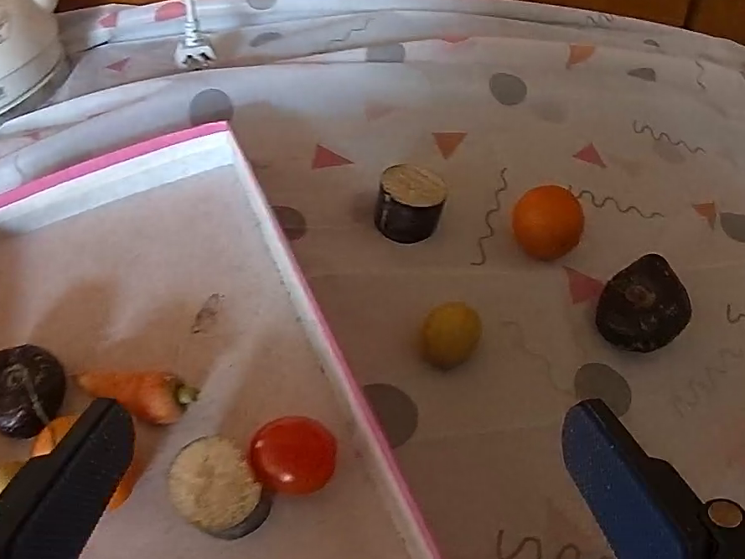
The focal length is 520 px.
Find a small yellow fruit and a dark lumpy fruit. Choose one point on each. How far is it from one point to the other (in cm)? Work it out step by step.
Small yellow fruit: pixel (451, 333), depth ≈ 21.3 cm
Dark lumpy fruit: pixel (23, 382), depth ≈ 18.5 cm
Offset across the image ≈ 18.4 cm
Depth offset = 21.3 − 18.5 = 2.8 cm
Distance = √(offset across the image² + depth offset²) = √(18.4² + 2.8²) = 18.6 cm
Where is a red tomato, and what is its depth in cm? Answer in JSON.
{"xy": [292, 454], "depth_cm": 16.8}
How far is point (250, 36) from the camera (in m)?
0.447
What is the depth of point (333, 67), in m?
0.356
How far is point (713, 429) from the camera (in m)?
0.191
